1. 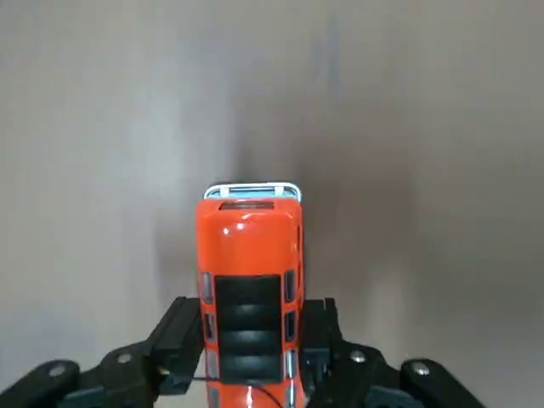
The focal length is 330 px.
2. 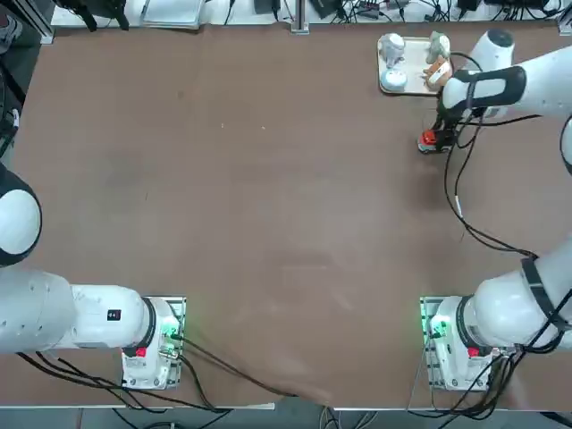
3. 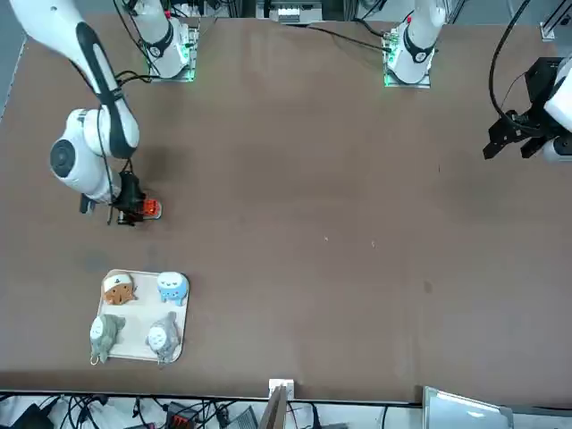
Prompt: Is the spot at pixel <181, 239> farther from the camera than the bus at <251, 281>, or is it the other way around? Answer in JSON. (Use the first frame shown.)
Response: {"result": "spot at pixel <181, 239>"}

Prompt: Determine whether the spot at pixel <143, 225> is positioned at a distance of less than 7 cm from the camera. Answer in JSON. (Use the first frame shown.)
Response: {"result": false}

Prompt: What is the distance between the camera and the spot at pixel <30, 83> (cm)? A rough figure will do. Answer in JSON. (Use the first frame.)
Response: {"result_cm": 16}

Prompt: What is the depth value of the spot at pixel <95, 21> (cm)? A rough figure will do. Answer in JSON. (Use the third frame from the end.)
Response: {"result_cm": 16}

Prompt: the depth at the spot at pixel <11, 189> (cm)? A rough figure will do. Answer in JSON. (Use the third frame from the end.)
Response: {"result_cm": 17}

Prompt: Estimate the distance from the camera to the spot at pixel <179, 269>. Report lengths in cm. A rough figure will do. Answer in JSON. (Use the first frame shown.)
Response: {"result_cm": 18}

